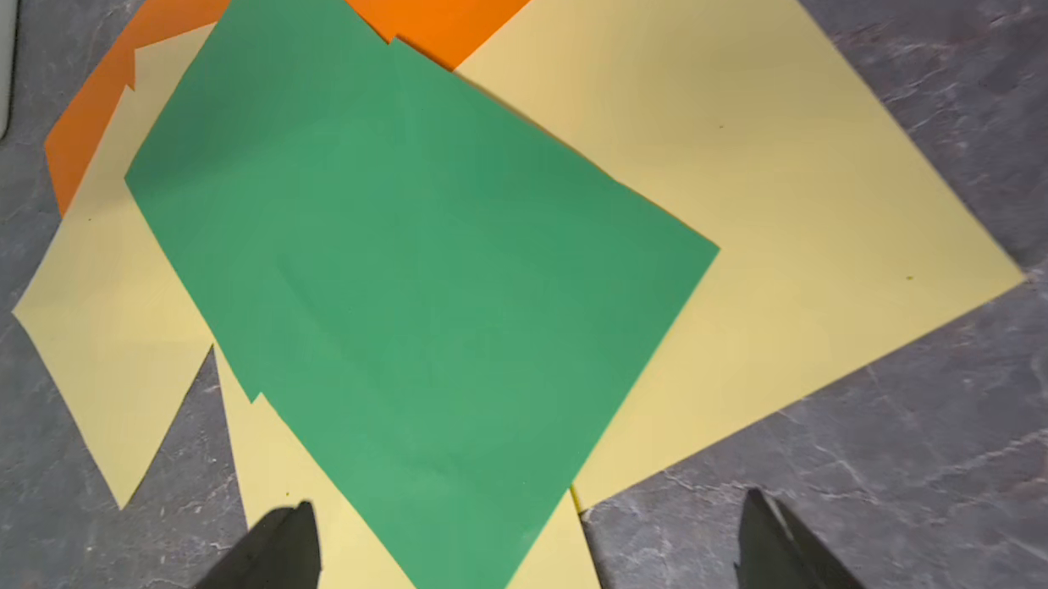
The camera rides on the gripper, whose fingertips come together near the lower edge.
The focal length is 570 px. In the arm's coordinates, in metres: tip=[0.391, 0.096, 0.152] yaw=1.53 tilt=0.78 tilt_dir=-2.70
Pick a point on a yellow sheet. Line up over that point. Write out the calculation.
Yellow sheet: pixel (668, 61)
Going straight down, the gripper lands at: (670, 448)
Gap right in the image ≈ 0.008 m
Gap up in the image ≈ 0.141 m
Image right, in the arm's axes = (cos(yaw), sin(yaw)) = (cos(1.53), sin(1.53)) = (0.041, 0.999)
Image up, in the arm's axes = (-sin(yaw), cos(yaw)) = (-0.999, 0.041)
Move = gap right × image right + gap up × image up = 0.008 × (0.041, 0.999) + 0.141 × (-0.999, 0.041) = (-0.141, 0.014) m
New position = tip + move = (0.391, 0.096) + (-0.141, 0.014) = (0.250, 0.110) m
Length of the move = √((-0.141)² + 0.014²) = 0.142 m
Already lined up (within 0.02 m)? 0.142 ≥ 0.02, so no
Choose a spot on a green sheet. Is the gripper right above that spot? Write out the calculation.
Green sheet: pixel (437, 286)
Going straight down, the gripper lands at: (670, 448)
Gap right in the image ≈ -0.106 m
Gap up in the image ≈ 0.062 m
Image right, in the arm's axes = (cos(yaw), sin(yaw)) = (cos(1.53), sin(1.53)) = (0.041, 0.999)
Image up, in the arm's axes = (-sin(yaw), cos(yaw)) = (-0.999, 0.041)
Move = gap right × image right + gap up × image up = -0.106 × (0.041, 0.999) + 0.062 × (-0.999, 0.041) = (-0.066, -0.103) m
New position = tip + move = (0.391, 0.096) + (-0.066, -0.103) = (0.325, -0.007) m
Length of the move = √((-0.066)² + (-0.103)²) = 0.122 m
Lined up (within 0.02 m)? 0.122 ≥ 0.02, so no
